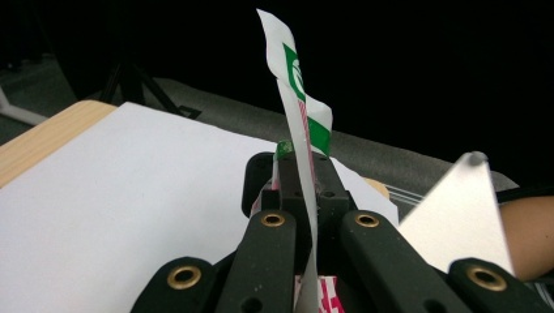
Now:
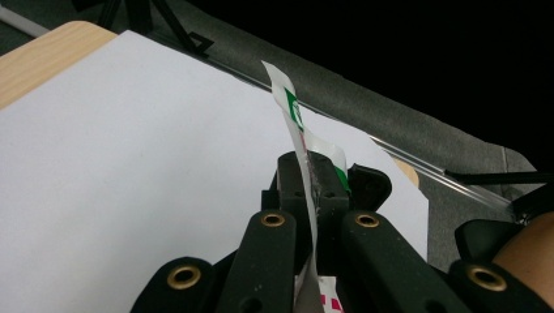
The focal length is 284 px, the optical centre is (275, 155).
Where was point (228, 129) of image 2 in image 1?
[215, 168]
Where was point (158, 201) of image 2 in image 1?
[159, 230]
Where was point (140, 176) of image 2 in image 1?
[142, 212]
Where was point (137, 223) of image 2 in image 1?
[142, 249]
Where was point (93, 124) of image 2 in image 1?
[101, 175]
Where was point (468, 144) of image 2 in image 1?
hidden
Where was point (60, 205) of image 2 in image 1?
[75, 241]
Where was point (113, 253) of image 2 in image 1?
[121, 276]
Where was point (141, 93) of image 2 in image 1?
[140, 148]
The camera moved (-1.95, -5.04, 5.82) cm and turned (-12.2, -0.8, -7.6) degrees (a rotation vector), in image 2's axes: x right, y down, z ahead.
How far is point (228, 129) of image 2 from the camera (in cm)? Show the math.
Same point in image 1: (215, 168)
Lens distortion: small
Without the rotation = (215, 168) rotated by (12.2, 0.8, 7.6) degrees = (221, 99)
Disparity in y = 99 - 129 = -30 px
Pixels from centre = 99 - 155 = -56 px
Depth = (focal length · move down - pixels from centre · move ahead) / disparity = (284 · (-5.04) - (-56) · 5.82) / (-30) = (-1431.36 - (-325.92)) / (-30) = -1105.44 / (-30) = 36.8 cm
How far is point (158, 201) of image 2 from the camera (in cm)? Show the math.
Same point in image 1: (159, 230)
Lens distortion: small
Without the rotation = (159, 230) rotated by (12.2, 0.8, 7.6) degrees = (162, 153)
Disparity in y = 153 - 201 = -48 px
Pixels from centre = 153 - 155 = -2 px
Depth = (focal length · move down - pixels from centre · move ahead) / disparity = (284 · (-5.04) - (-2) · 5.82) / (-48) = (-1431.36 - (-11.64)) / (-48) = -1419.72 / (-48) = 29.6 cm
